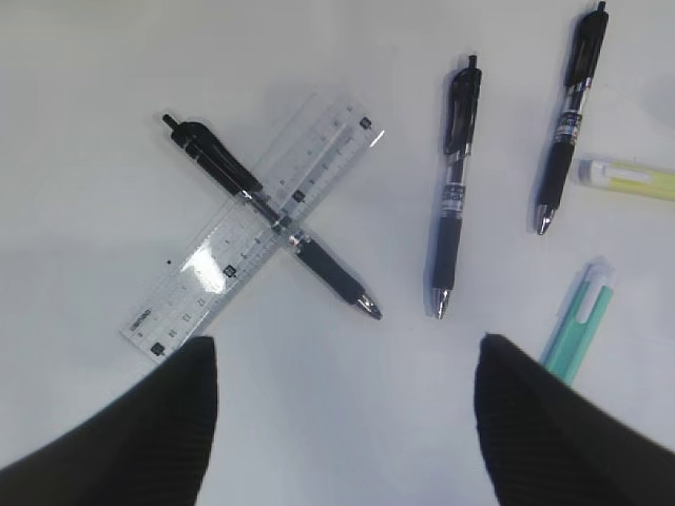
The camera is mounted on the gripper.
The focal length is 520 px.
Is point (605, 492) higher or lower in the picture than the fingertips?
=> Lower
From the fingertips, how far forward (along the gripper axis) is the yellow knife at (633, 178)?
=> 7.5 in
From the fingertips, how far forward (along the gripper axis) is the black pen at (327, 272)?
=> 5.4 in
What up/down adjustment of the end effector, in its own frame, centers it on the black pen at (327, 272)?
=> Down 1.5 in
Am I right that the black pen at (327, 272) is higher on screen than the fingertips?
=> Yes
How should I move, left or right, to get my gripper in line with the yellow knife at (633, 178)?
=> Right
